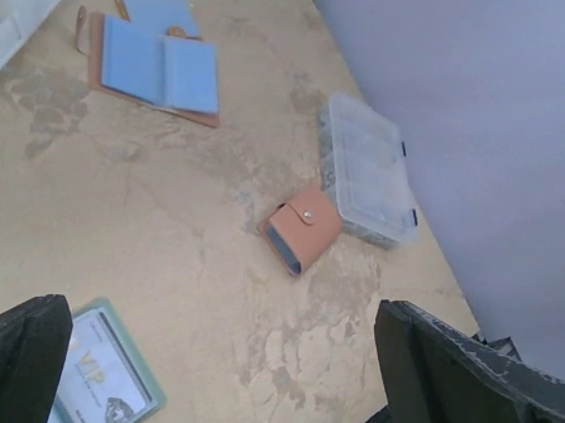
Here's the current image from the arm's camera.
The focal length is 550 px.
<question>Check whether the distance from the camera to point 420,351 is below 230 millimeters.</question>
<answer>yes</answer>
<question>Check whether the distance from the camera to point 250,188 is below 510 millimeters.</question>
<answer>no</answer>
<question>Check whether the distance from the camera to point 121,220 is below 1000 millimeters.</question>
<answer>yes</answer>
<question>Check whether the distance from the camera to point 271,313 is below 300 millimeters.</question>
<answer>no</answer>
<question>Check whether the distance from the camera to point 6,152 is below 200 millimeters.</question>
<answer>no</answer>
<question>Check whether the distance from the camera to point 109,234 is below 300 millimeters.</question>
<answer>no</answer>
